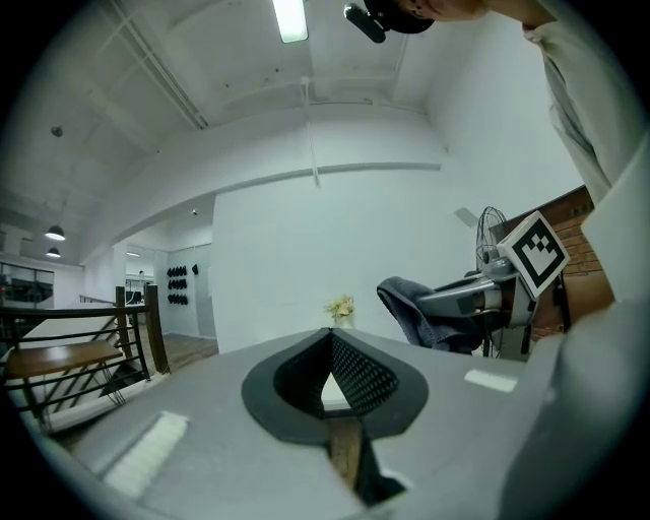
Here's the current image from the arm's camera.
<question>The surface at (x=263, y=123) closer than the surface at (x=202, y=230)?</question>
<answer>yes</answer>
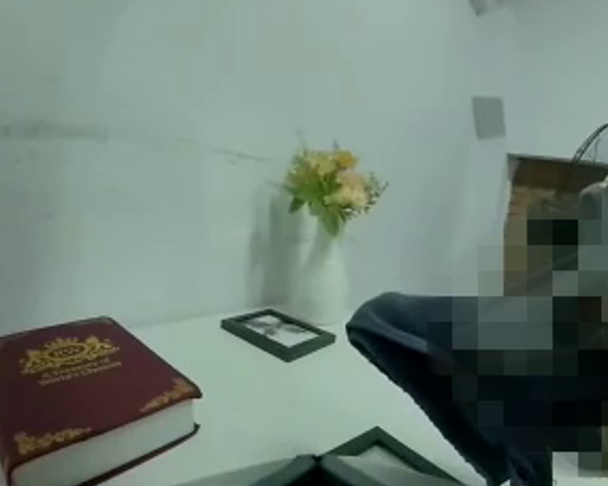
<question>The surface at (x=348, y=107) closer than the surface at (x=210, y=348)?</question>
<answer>no</answer>
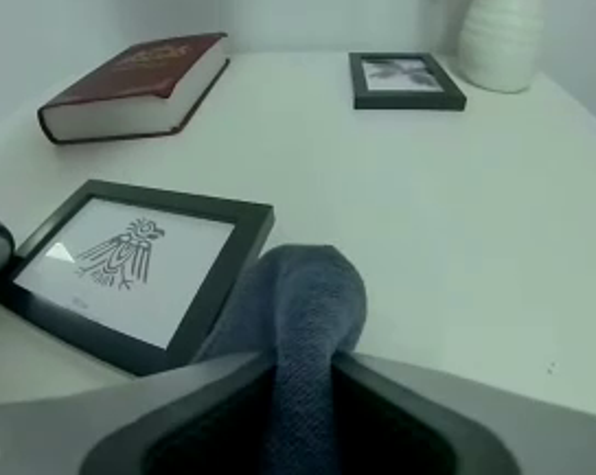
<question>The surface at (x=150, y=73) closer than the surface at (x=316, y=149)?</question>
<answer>no</answer>
